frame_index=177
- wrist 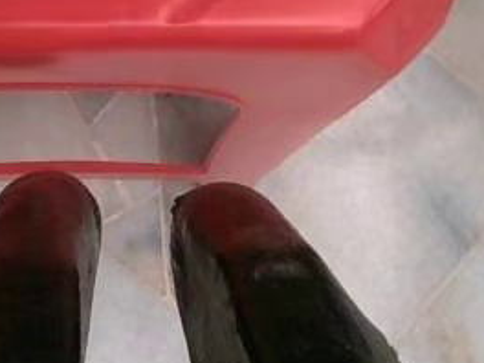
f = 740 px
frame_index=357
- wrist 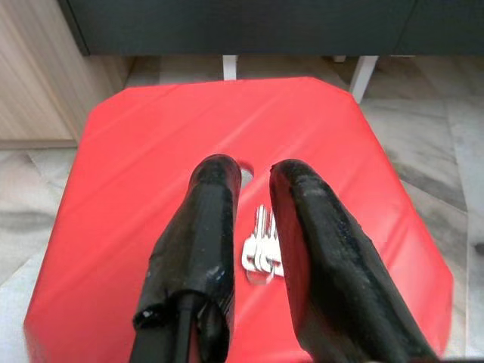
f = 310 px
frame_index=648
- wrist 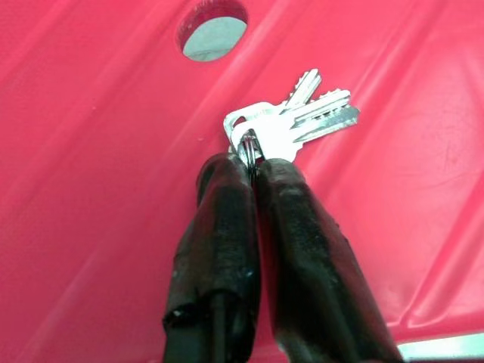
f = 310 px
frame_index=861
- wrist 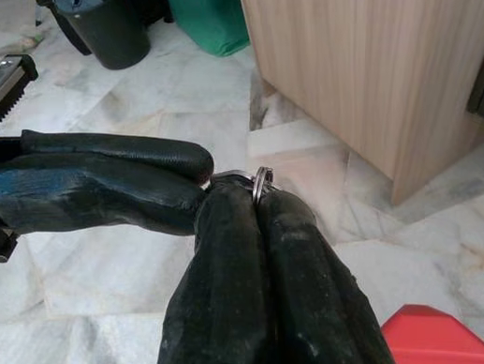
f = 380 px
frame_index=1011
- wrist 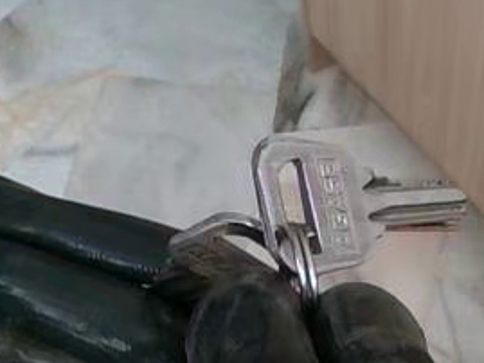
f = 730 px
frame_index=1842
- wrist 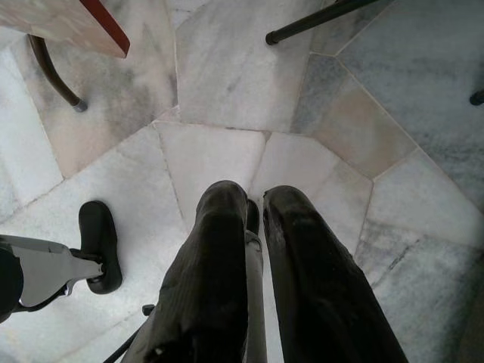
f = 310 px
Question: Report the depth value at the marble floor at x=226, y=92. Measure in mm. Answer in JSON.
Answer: {"value_mm": 642}

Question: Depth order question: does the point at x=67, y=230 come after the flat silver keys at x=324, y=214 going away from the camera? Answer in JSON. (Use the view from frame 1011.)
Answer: {"value": true}

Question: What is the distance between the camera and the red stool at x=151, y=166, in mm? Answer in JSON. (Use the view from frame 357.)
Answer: {"value_mm": 236}

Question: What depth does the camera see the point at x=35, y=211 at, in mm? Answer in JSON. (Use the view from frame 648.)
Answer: {"value_mm": 113}

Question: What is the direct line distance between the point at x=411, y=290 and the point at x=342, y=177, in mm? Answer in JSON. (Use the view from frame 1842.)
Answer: {"value_mm": 282}

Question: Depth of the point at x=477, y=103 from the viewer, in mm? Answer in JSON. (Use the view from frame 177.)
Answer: {"value_mm": 685}

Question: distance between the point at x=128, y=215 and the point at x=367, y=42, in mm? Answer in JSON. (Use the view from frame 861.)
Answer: {"value_mm": 658}

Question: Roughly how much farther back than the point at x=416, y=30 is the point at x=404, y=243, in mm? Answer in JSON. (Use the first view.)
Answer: {"value_mm": 440}

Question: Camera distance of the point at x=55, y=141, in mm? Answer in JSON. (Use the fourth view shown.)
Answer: {"value_mm": 125}

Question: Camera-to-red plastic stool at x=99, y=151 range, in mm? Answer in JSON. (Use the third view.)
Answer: {"value_mm": 118}

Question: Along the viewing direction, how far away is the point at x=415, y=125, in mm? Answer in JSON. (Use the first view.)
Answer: {"value_mm": 669}

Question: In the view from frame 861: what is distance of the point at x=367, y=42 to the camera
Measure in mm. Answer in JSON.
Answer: {"value_mm": 663}

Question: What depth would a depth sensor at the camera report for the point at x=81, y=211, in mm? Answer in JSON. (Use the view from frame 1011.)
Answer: {"value_mm": 135}

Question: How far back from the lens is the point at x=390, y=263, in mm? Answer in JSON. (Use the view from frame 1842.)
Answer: {"value_mm": 636}

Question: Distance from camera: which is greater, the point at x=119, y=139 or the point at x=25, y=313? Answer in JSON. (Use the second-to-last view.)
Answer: {"value": "point at x=119, y=139"}

